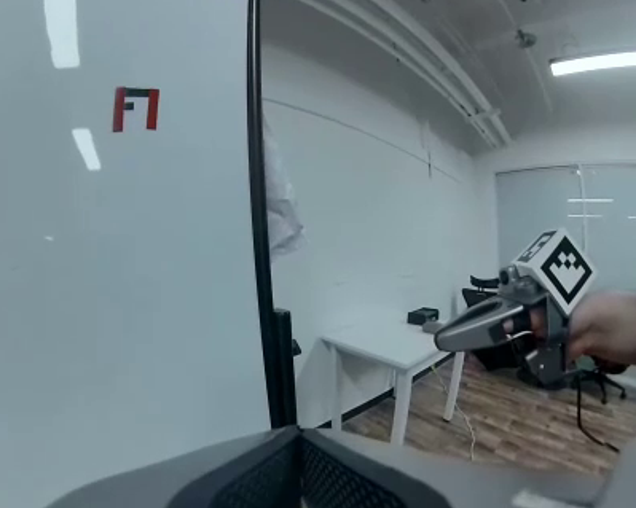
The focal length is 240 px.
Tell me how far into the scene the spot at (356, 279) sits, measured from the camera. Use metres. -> About 1.67 m
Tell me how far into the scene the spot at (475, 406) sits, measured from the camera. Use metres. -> About 1.64 m
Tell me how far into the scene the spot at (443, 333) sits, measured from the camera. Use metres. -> About 0.26 m
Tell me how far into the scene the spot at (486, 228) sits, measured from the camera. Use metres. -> About 3.24 m
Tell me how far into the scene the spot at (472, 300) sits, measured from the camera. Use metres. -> About 2.58 m
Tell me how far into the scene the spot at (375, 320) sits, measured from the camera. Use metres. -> About 1.75 m
